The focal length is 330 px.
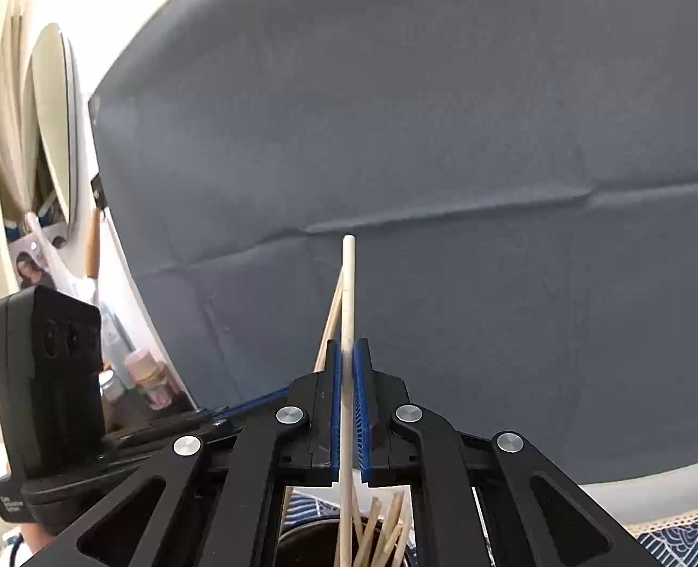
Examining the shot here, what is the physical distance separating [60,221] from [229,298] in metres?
0.941

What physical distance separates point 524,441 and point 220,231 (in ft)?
0.994

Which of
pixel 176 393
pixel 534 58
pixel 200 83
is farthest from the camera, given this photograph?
pixel 176 393

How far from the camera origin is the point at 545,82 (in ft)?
0.460

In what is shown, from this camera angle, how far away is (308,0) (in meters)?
0.174

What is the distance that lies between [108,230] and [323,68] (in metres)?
0.462

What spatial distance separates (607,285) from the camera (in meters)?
0.168

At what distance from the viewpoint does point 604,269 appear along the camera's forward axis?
0.166m

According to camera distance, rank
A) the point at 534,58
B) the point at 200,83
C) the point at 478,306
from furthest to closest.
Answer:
the point at 200,83, the point at 478,306, the point at 534,58

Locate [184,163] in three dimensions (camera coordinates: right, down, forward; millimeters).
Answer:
(-168, -121, 291)

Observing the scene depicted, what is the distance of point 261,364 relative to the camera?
0.361 m

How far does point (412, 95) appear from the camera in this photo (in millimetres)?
180

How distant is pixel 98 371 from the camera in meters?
0.143

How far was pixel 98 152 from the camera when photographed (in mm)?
377

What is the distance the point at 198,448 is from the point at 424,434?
53mm

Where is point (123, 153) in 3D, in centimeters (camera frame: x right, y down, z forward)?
(-30.1, -17.1, 34.1)

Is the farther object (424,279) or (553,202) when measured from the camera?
(424,279)

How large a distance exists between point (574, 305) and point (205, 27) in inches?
14.97

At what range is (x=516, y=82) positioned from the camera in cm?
14.9

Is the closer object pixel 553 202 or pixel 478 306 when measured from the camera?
pixel 553 202

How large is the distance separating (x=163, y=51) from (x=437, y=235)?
0.337 meters

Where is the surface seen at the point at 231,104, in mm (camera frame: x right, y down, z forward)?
(-100, -151, 239)

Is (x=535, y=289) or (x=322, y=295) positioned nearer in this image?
(x=535, y=289)
